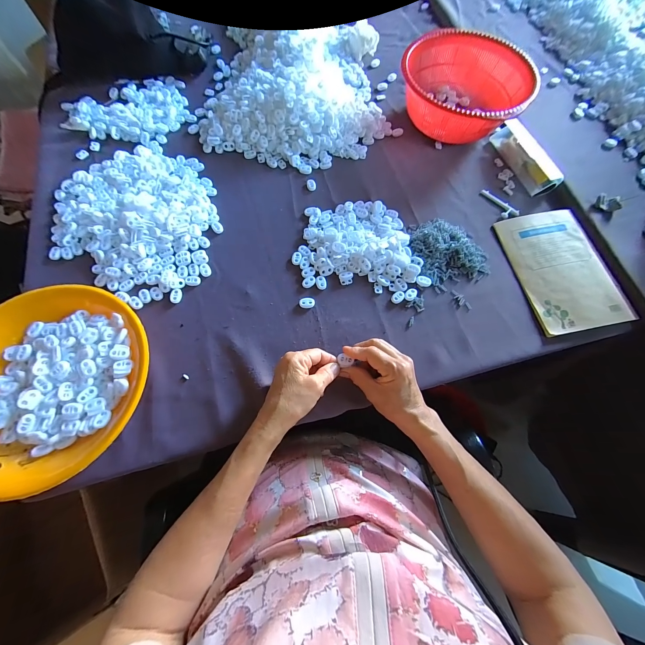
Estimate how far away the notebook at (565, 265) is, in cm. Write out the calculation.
Edge pixels: (535, 213), (592, 329)
True size ≈ 20.3 cm
Size in the image = √((592 - 535)² + (329 - 213)²) = 129 px
Focal length ≈ 270 px
Distance from the camera = focal length · true size / size in the image = 270 · 20.3 / 129 = 42.5 cm
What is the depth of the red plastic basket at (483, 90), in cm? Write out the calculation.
Edge pixels: (404, 82), (540, 82)
True size ≈ 26.0 cm
Size in the image = 540 - 404 = 136 px
Distance from the camera = focal length · true size / size in the image = 270 · 26.0 / 136 = 51.6 cm
